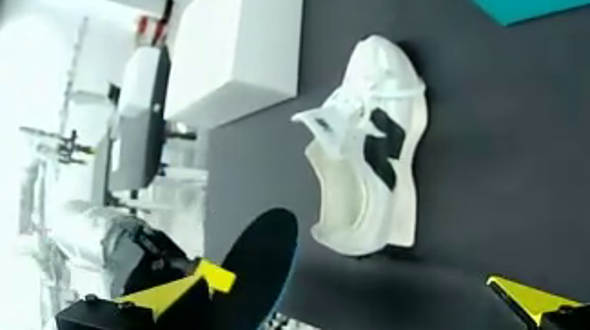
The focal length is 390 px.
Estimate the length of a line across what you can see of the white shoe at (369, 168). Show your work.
True size: about 25.5 cm
Edges: (350, 56), (383, 246)
Size in the image = sqrt((383 - 350)^2 + (246 - 56)^2) = 193 px
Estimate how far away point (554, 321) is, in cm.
7.0
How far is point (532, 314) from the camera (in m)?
0.079
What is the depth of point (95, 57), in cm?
395.5
